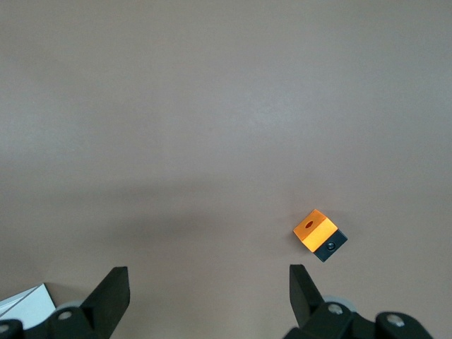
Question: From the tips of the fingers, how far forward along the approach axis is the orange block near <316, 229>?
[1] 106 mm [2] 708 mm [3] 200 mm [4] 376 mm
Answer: [4] 376 mm

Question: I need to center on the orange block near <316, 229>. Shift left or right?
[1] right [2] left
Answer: [1] right

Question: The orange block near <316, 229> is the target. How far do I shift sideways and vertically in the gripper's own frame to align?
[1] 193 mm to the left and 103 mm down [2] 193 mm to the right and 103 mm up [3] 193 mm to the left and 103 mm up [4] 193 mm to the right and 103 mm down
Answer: [4] 193 mm to the right and 103 mm down

